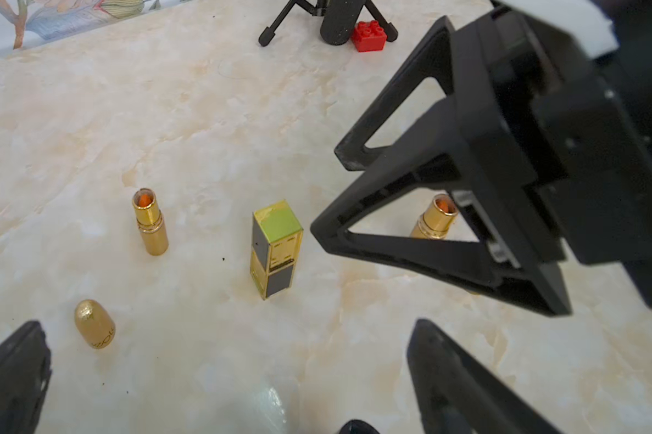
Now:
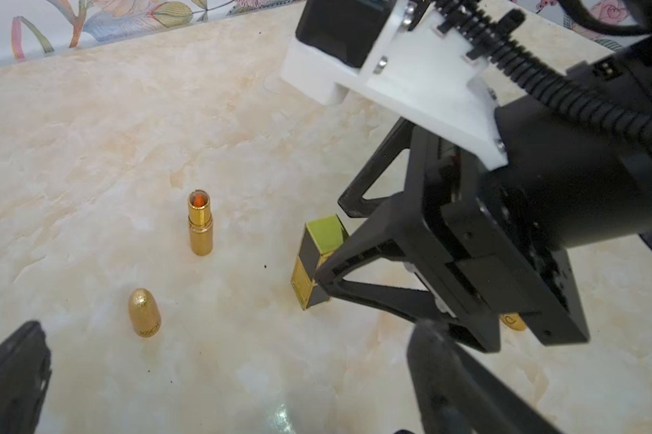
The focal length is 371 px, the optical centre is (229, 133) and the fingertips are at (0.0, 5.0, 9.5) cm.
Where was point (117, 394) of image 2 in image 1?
[70, 413]
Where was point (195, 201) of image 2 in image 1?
[141, 201]
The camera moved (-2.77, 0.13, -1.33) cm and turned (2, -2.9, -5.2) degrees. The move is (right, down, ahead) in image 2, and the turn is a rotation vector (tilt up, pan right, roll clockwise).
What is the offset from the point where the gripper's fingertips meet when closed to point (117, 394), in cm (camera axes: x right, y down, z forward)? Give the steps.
Same point in image 1: (70, 413)
Lens distortion: small
Corrected for the turn = (70, 413) rotated by (-2, 2.9, 5.2) degrees = (63, 412)
Shift in x = 63 - 117 = -54 px
Pixels from centre = 63 - 229 = -166 px
Depth = (focal length * move right - pixels from centre * move ahead) / shift = (371 * (-2.77) - (-166) * (-1.33)) / (-54) = (-1027.67 - 220.78) / (-54) = -1248.45 / (-54) = 23.1 cm
Right of the camera ≈ -7.0 cm
Down from the camera ≈ 15.3 cm
Offset = (right, down, depth) - fingertips = (-7.0, 15.3, 23.1) - (0.0, 5.0, 9.5) = (-7.0, 10.3, 13.6) cm
Would the fingertips close on that exact spot? no
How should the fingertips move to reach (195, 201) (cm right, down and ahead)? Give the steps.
Same point in image 1: (141, 201)
Lens distortion: small
Corrected for the turn = (141, 201) rotated by (-2, 2.9, 5.2) degrees = (154, 206)
Shift in x = 154 - 195 = -41 px
Pixels from centre = 154 - 229 = -75 px
Depth = (focal length * move right - pixels from centre * move ahead) / shift = (371 * (-2.77) - (-75) * (-1.33)) / (-41) = (-1027.67 - 99.75) / (-41) = -1127.42 / (-41) = 27.5 cm
Right of the camera ≈ -2.5 cm
Down from the camera ≈ 4.8 cm
Offset = (right, down, depth) - fingertips = (-2.5, 4.8, 27.5) - (0.0, 5.0, 9.5) = (-2.5, -0.2, 18.0) cm
Would the fingertips close on that exact spot? no
